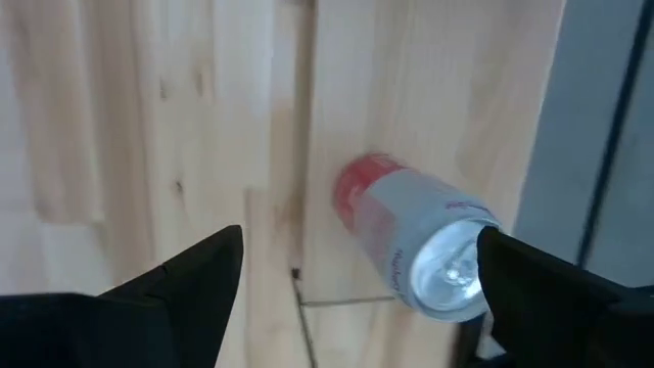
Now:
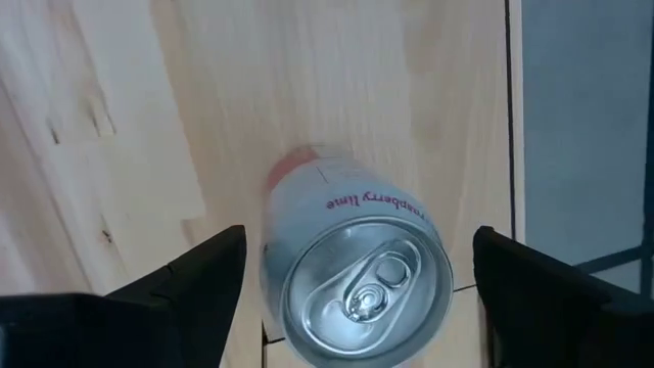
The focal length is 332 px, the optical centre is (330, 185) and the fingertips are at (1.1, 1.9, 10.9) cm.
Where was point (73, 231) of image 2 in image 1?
[151, 175]
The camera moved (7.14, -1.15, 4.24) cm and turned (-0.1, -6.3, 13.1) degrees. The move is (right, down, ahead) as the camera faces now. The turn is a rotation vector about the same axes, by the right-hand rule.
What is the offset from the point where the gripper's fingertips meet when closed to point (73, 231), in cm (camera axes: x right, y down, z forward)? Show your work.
In image 1: (151, 175)
Lens distortion: small
Without the rotation = (151, 175) rotated by (0.1, 6.3, -13.1) degrees = (198, 210)
Shift in x = 198 - 73 = 125 px
Pixels from centre = 198 - 330 = -132 px
Depth = (focal length * move right - pixels from centre * move ahead) / shift = (332 * 7.14 - (-132) * 4.24) / 125 = (2370.48 - (-559.68)) / 125 = 2930.16 / 125 = 23.4 cm
Right of the camera ≈ -18.4 cm
Down from the camera ≈ 3.3 cm
Offset = (right, down, depth) - fingertips = (-18.4, 3.3, 23.4) - (1.1, 1.9, 10.9) = (-19.5, 1.4, 12.5) cm
Would closing now pinch that exact spot? no
